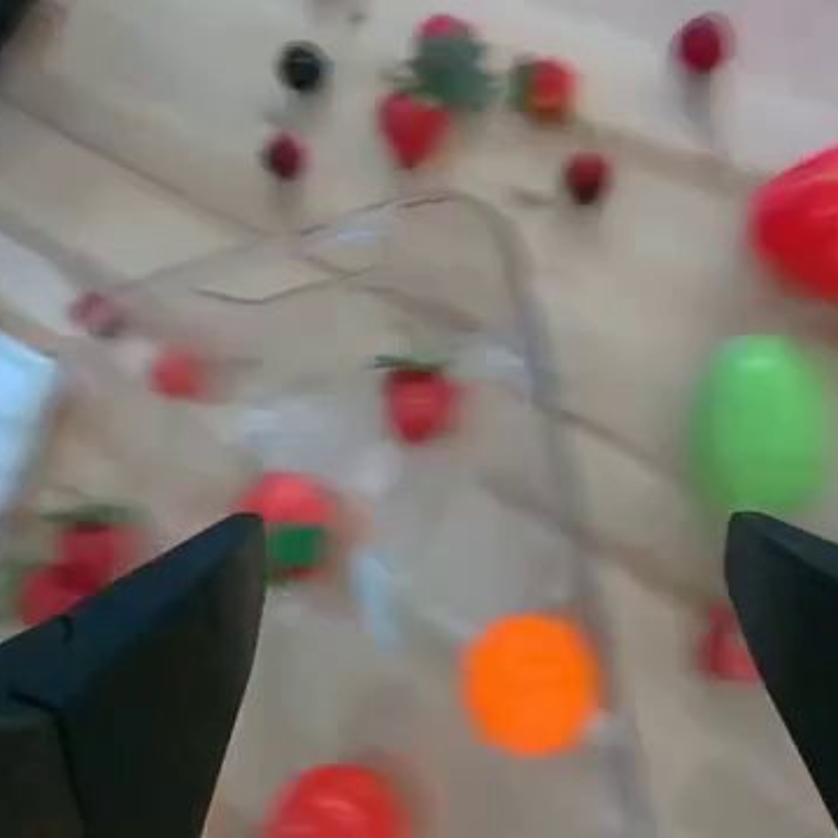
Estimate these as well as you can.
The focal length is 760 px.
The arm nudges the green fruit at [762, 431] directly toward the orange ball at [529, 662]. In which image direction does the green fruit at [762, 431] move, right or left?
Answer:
left
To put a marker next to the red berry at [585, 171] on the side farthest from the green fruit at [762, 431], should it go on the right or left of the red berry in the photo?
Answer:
left
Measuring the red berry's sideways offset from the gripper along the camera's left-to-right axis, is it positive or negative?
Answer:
positive
